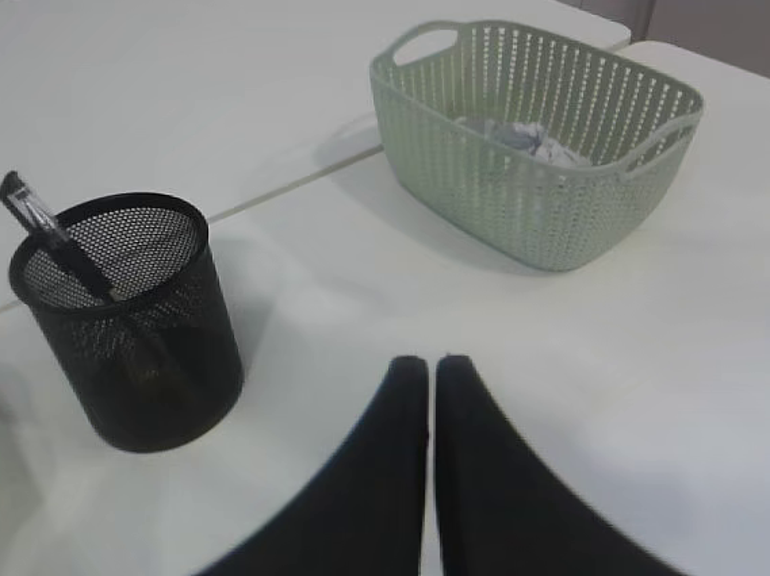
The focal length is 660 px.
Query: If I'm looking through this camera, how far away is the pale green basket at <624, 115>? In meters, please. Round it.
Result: 0.49 meters
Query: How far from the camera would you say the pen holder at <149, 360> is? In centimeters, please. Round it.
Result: 30 centimeters
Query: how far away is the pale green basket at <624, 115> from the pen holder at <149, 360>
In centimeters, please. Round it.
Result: 36 centimeters
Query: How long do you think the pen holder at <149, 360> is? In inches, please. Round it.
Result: 5 inches
